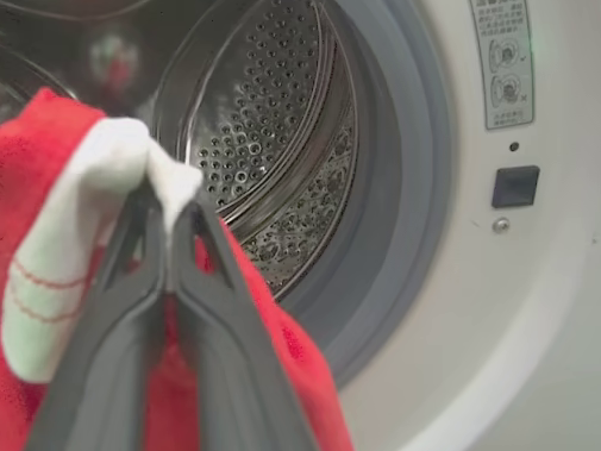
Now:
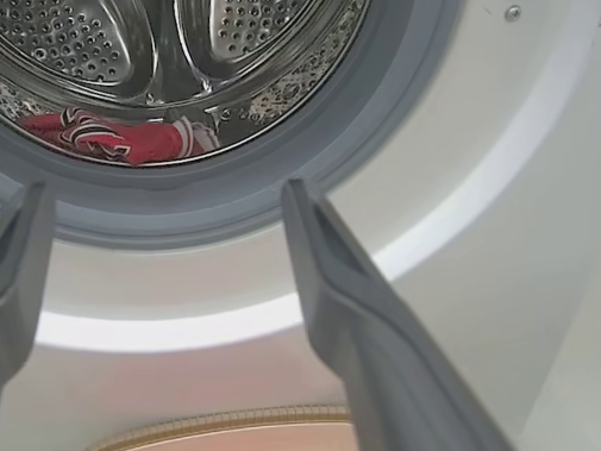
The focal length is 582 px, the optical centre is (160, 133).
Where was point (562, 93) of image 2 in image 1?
[560, 306]
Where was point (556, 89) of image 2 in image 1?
[553, 302]
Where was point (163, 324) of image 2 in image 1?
out of view
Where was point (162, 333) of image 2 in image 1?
out of view
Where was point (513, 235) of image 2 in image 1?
out of view
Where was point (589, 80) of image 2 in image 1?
[588, 294]
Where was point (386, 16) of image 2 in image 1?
[367, 222]
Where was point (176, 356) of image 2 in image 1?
out of view
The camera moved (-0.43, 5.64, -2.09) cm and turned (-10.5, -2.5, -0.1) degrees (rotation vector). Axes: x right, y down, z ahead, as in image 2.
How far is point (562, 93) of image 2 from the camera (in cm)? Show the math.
In image 1: (560, 306)
Lens distortion: too large to triangulate
Depth ~ 31.0 cm
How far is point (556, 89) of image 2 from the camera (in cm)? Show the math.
In image 1: (553, 302)
Lens distortion: too large to triangulate
Depth ~ 31.2 cm
